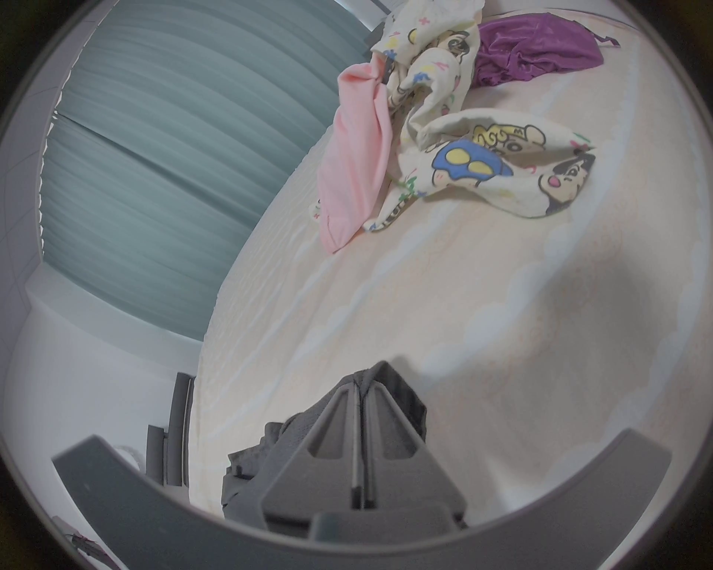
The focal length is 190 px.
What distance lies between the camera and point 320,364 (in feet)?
0.50

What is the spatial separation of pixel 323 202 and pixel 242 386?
0.30m

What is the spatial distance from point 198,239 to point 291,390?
1708 millimetres

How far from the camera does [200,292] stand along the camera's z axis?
5.180 feet

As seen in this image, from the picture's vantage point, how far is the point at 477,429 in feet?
0.21

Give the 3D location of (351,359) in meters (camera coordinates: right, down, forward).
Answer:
(-0.003, 0.052, 0.132)

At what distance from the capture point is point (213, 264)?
4.768 ft

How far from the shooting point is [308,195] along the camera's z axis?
406 millimetres

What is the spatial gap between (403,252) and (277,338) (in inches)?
7.33

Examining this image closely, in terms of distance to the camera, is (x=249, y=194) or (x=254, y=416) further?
(x=249, y=194)

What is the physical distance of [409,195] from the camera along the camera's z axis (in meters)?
0.14

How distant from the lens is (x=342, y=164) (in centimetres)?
15.5

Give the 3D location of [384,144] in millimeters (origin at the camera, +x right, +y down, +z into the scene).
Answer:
(21, -103, 121)

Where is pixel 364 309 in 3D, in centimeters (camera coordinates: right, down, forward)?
(0.7, 1.7, 14.2)

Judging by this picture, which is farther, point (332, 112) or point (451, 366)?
point (332, 112)

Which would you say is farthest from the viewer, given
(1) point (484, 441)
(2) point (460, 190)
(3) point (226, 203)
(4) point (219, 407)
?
(3) point (226, 203)

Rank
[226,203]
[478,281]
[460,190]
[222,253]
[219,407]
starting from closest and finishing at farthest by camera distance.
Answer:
[478,281] → [460,190] → [219,407] → [226,203] → [222,253]

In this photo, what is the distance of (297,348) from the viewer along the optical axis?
0.19m

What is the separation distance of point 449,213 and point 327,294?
0.13 meters

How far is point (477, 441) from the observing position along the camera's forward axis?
0.06 metres

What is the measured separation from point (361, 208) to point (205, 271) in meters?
1.89

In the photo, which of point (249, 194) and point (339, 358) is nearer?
point (339, 358)

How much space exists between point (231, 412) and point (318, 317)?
282mm
